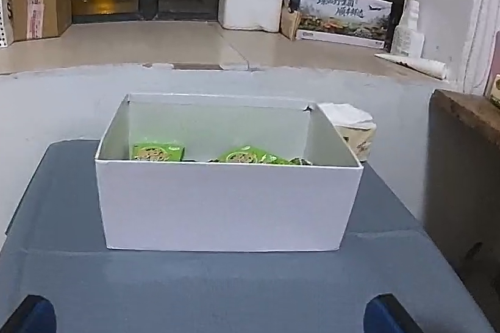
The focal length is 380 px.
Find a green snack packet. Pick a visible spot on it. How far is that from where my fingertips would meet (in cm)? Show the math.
Where the fingertips would meet: at (212, 286), depth ≈ 13.1 cm
Green snack packet: at (170, 150), depth ≈ 55.2 cm
Forward = object depth - fingertip depth = 55.2 - 13.1 = 42.1 cm
Right of the fingertips ≈ -6.2 cm
Down from the fingertips ≈ -9.2 cm
Total distance = sqrt(forward^2 + right^2 + down^2) = sqrt(42.1^2 + (-6.2)^2 + (-9.2)^2) = 43.5 cm
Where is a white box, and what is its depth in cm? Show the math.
Position in the image: (187, 205)
Edge pixels: (96, 171), (360, 176)
Apparent size = sqrt((360 - 96)^2 + (176 - 171)^2) = 264 px
Actual size ≈ 27.9 cm
Distance from the camera = focal length * actual size / apparent size = 380 * 27.9 / 264 = 40.2 cm
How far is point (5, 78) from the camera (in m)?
0.595
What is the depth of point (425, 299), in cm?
38.4
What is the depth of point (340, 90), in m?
0.729
